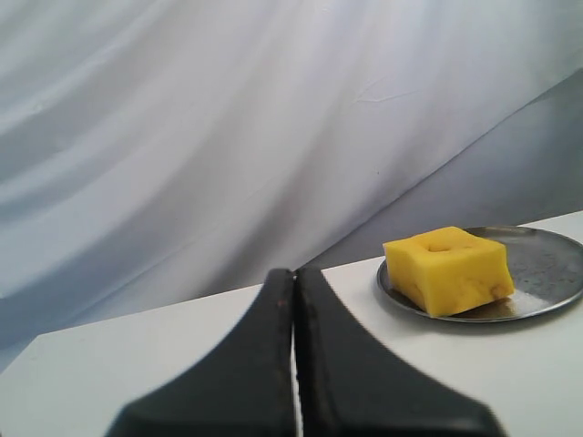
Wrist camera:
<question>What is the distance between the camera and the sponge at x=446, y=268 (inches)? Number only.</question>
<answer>13.2</answer>
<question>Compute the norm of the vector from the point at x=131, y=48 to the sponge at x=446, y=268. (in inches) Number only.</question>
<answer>20.0</answer>
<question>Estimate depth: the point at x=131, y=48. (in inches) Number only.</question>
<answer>24.4</answer>
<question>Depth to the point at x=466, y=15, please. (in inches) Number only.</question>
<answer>25.2</answer>
